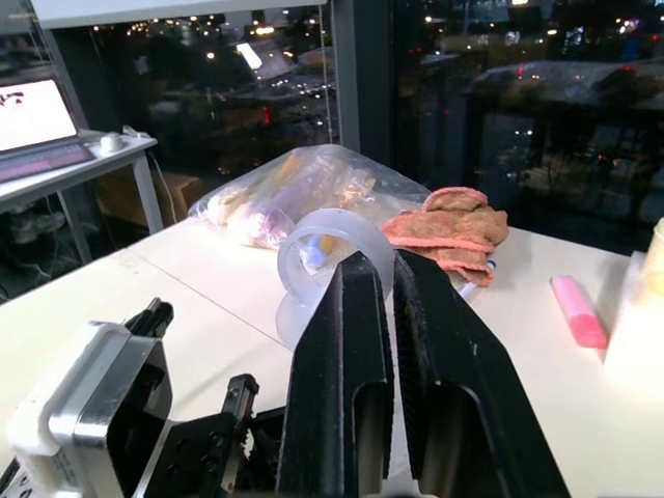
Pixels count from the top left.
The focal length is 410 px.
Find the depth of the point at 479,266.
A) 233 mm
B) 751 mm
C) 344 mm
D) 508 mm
D
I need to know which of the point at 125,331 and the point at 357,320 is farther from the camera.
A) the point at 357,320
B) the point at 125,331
B
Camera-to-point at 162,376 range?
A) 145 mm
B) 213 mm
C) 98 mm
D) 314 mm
A
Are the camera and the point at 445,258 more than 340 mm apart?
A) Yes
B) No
A
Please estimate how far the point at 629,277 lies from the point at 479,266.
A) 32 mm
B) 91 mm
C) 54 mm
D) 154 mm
D
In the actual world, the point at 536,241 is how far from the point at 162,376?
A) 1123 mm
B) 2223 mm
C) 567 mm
C
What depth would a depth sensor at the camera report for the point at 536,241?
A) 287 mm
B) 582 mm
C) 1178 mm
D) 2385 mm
B
